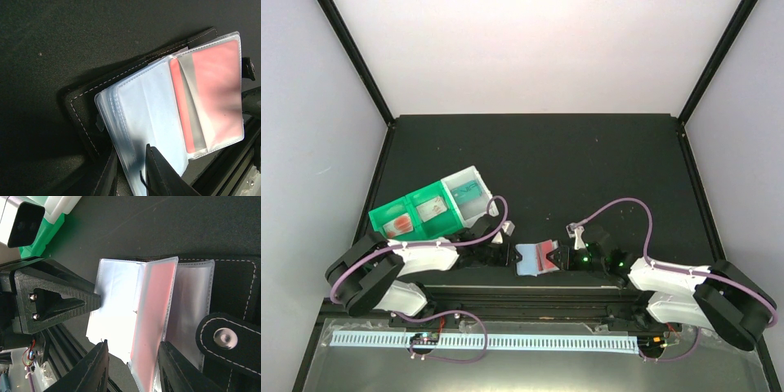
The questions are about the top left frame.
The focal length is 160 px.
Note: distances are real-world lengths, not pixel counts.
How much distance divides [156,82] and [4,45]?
75 millimetres

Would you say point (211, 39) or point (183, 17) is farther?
point (211, 39)

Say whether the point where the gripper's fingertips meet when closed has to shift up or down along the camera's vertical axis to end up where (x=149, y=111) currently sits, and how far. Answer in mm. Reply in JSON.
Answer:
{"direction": "up", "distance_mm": 26}

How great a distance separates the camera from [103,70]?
89 millimetres

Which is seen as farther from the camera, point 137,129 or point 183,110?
point 183,110

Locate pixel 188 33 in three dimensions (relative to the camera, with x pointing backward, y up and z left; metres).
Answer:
(-0.132, 0.055, -0.048)

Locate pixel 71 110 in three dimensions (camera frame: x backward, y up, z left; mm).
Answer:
(-80, -5, 30)

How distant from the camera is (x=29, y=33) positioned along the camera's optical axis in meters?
0.067

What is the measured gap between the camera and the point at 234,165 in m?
0.228

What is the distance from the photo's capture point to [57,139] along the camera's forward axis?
78 millimetres

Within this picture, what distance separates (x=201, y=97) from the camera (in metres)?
0.124

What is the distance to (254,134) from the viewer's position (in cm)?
27.0

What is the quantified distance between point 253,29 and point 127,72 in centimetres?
22.6

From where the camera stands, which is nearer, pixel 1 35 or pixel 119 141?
pixel 1 35

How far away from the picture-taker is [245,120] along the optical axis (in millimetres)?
260

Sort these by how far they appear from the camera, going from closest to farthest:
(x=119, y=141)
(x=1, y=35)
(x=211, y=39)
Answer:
(x=1, y=35), (x=119, y=141), (x=211, y=39)

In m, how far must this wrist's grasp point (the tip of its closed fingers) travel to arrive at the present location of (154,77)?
0.048

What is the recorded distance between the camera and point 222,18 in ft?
0.541

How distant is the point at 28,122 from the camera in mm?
70

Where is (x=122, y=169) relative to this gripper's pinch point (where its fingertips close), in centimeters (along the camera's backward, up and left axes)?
(-0.3, -1.0, 0.6)

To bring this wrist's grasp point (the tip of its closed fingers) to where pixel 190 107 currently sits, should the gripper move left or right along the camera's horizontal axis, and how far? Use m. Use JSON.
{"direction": "right", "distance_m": 0.046}

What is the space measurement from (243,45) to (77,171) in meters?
0.239

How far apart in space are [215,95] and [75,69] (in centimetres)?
10.6

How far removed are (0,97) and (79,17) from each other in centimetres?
5.0

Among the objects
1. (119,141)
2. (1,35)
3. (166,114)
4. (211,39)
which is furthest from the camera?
(211,39)

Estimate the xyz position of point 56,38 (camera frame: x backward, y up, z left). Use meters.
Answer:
(-0.073, 0.028, 0.034)
